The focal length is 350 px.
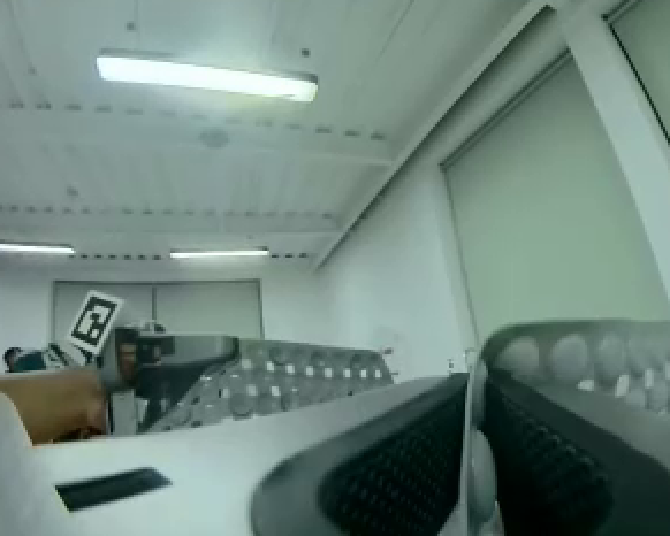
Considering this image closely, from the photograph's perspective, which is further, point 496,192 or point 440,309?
point 440,309

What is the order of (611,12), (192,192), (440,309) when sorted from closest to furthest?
1. (611,12)
2. (440,309)
3. (192,192)

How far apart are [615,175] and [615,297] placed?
52.1cm

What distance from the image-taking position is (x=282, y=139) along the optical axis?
9.044 ft

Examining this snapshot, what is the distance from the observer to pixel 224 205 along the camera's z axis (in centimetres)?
397.6

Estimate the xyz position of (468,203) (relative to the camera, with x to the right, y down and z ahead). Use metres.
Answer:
(0.766, -0.368, 1.921)

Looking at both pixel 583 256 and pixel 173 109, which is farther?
pixel 173 109

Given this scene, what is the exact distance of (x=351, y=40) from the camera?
6.398 ft

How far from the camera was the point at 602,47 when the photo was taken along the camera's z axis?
3.024ft

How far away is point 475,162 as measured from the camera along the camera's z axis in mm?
1859

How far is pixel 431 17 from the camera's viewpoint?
158.0 centimetres

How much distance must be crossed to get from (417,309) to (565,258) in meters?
1.188

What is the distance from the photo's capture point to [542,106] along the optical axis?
1369 millimetres

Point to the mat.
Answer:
(604, 362)

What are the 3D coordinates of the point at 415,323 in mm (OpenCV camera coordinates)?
(533, 392, 2412)

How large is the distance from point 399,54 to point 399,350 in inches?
81.31

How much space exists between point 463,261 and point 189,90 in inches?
85.41

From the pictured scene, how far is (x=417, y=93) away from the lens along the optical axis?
2.212 m
